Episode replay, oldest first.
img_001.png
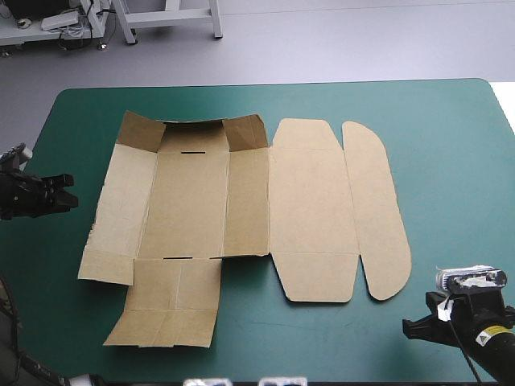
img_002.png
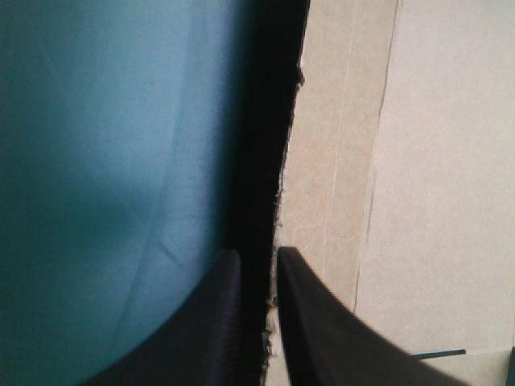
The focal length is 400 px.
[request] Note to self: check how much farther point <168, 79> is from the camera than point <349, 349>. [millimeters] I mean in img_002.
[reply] 128 millimeters.
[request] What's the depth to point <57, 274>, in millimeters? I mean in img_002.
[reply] 183 millimeters.
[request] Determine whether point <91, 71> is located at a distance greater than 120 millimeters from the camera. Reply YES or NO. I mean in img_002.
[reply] YES.
